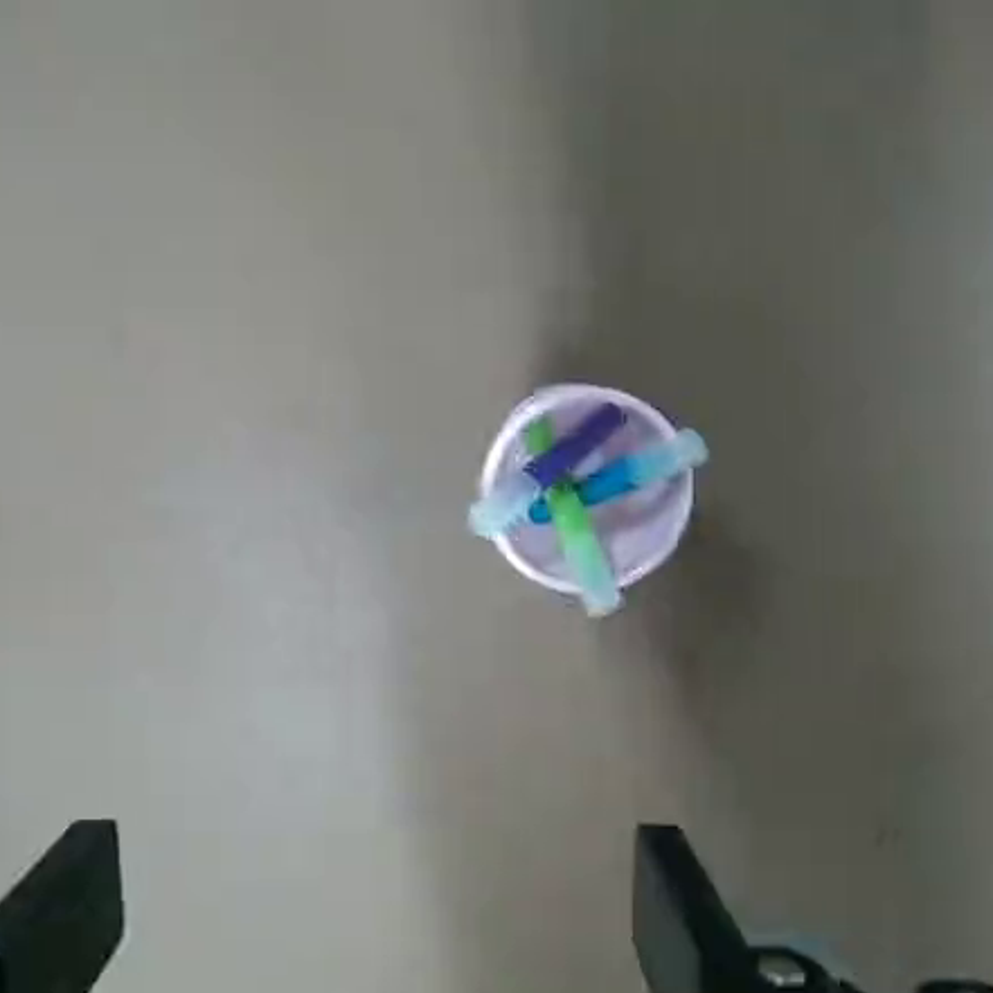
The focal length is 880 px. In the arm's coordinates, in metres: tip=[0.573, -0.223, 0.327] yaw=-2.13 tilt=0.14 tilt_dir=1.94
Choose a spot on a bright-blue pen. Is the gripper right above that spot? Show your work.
Bright-blue pen: pixel (633, 478)
Where the gripper would land: (473, 504)
Offset right in the image: about 0.073 m
Offset up in the image: about 0.028 m
Image right, in the arm's axes = (cos(yaw), sin(yaw)) = (cos(-2.13), sin(-2.13)) = (-0.531, -0.848)
Image up, in the arm's axes = (-sin(yaw), cos(yaw)) = (0.848, -0.531)
Move = offset right * image right + offset up * image up = 0.073 * (-0.531, -0.848) + 0.028 * (0.848, -0.531) = (-0.015, -0.077) m
New position = tip + move = (0.573, -0.223) + (-0.015, -0.077) = (0.558, -0.300) m
Distance to move = sqrt((-0.015)^2 + (-0.077)^2) = 0.078 m
Lined up (within 0.02 m)? 0.078 >= 0.02, so no
